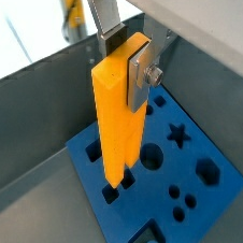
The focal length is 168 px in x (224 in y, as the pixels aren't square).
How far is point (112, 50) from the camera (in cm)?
13.7
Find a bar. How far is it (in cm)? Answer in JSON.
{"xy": [117, 109], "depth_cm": 14.7}
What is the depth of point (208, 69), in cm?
37.6
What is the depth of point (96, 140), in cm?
32.4
